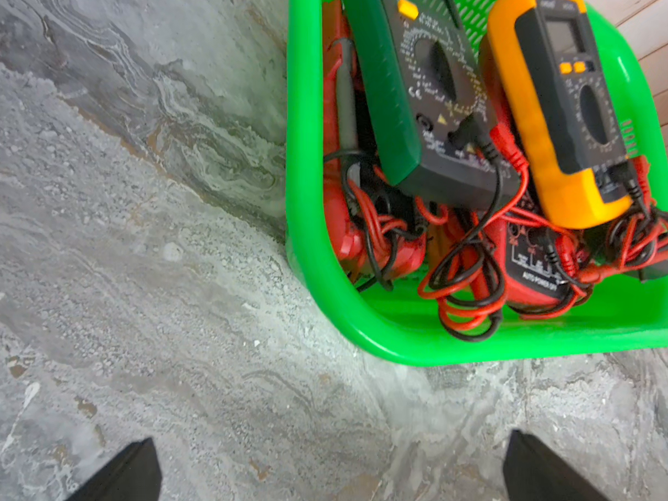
fingertips to the orange multimeter at 541,37, forward component along the approach axis only? (Unit: millimeters) Tell me briefly. -> 169 mm.
For the dark green multimeter at 424,84, give the up-or-down offset from the gripper's boresight in the wrist image. (Unit: millimeters) Tell me briefly. -> Looks like 70 mm up.
What distance along the pointing axis separates the jaws from the dark green multimeter at 424,84? (Unit: millimeters) Tell me briefly. -> Estimated 137 mm.
What move in the plane perpendicular to the gripper's axis makes the tool tip face the orange multimeter at 541,37 head-on? (Unit: millimeters) Answer in a sentence. -> The offset is 116 mm right and 90 mm up.
Does the dark green multimeter at 424,84 lie on the left-hand or right-hand side of the gripper? Tell me briefly. -> Looks like right.
